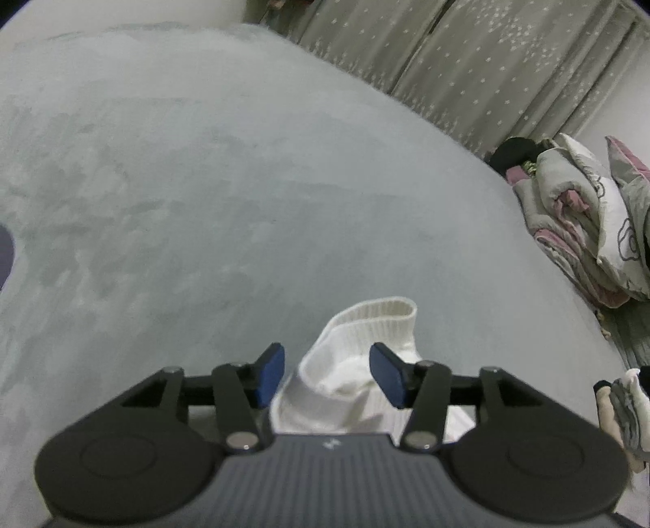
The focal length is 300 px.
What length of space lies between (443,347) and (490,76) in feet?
7.499

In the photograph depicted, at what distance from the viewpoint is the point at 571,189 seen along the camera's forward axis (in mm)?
679

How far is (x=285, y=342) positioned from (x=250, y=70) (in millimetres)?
650

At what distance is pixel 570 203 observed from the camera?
2.270ft

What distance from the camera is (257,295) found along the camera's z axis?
0.200m

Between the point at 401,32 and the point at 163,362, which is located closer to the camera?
the point at 163,362

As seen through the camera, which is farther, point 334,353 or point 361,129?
point 361,129

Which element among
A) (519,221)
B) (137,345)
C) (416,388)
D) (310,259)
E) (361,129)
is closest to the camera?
(416,388)

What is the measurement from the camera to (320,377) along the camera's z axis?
16.8cm

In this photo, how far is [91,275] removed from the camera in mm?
143

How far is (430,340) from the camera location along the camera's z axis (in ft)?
0.835

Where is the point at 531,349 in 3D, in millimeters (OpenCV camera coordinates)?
(279, 100, 342)

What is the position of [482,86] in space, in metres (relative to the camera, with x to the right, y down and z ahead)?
(1.096, -1.400, 1.659)

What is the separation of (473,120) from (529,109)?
479mm

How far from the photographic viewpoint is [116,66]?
0.322 meters

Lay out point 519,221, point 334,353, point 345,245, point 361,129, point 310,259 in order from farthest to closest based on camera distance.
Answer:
point 519,221
point 361,129
point 345,245
point 310,259
point 334,353

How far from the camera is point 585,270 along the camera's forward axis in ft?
2.366

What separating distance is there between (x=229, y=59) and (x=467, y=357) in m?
0.780

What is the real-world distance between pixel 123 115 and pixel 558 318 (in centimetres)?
78.7

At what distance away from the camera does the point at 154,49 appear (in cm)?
43.6

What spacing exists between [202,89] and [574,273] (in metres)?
1.099

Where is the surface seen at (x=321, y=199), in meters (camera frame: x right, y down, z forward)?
(-0.011, -0.084, 0.314)

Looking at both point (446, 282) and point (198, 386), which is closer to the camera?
point (198, 386)
